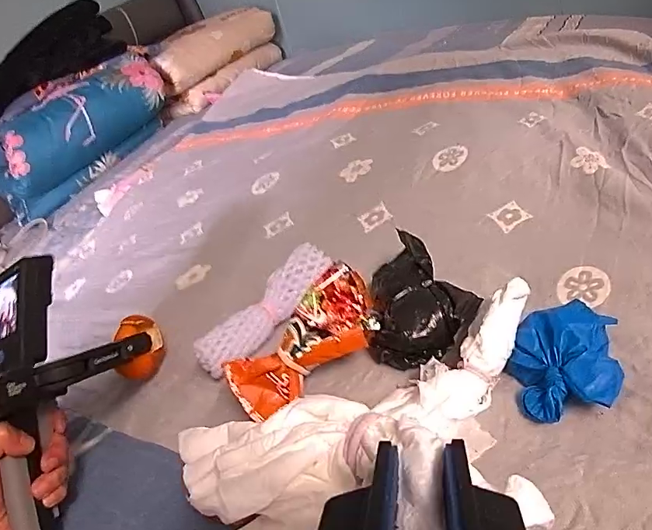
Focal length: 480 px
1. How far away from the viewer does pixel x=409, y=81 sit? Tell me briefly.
Estimated at 31.8 in.
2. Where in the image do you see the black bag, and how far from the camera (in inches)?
x=418, y=315, 12.9 in
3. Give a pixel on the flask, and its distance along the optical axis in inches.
I can't answer that: there isn't a flask in the photo.
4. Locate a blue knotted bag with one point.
x=562, y=358
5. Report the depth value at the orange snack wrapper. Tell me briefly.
About 12.9 in from the camera.
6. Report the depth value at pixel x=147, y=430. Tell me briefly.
15.2 in.
